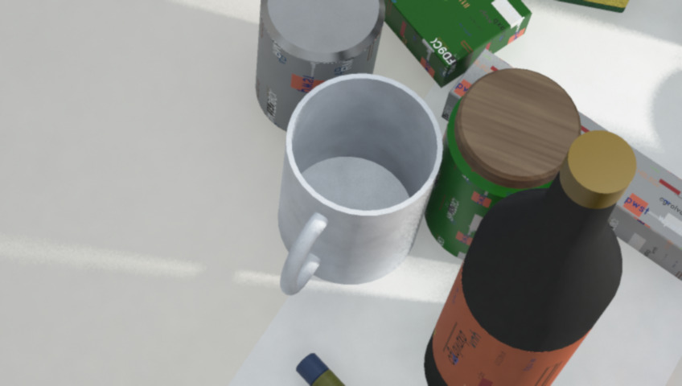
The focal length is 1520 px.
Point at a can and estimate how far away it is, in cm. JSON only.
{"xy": [312, 48], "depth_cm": 88.3}
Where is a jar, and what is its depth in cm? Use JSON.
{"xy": [498, 149], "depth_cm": 84.4}
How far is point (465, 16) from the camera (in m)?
0.99
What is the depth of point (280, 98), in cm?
94.2
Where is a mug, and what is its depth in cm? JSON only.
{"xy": [356, 168], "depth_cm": 97.1}
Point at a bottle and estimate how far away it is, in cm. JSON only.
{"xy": [536, 275], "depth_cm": 72.2}
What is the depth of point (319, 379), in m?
0.90
